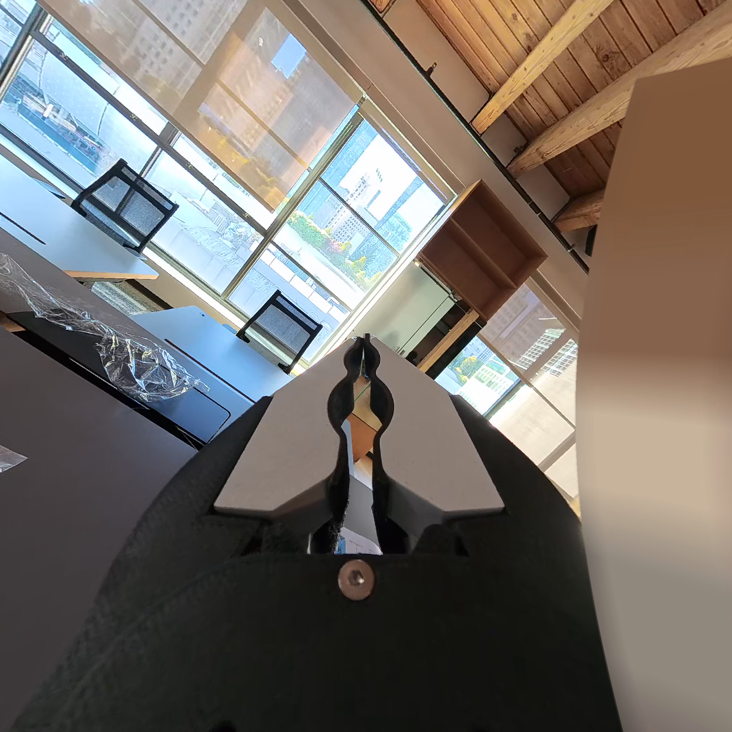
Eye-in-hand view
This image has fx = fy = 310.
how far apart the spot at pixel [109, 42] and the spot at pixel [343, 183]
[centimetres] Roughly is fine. I get 223 cm.
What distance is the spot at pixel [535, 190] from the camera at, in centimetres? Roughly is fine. Looks like 301 cm.
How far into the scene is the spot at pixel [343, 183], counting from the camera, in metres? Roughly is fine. I'd estimate 3.13 m.
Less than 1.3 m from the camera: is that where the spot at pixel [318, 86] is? No.
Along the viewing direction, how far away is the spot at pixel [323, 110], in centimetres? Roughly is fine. Roughly 282 cm.
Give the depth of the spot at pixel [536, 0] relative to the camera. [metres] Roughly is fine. Roughly 1.95 m from the viewpoint.
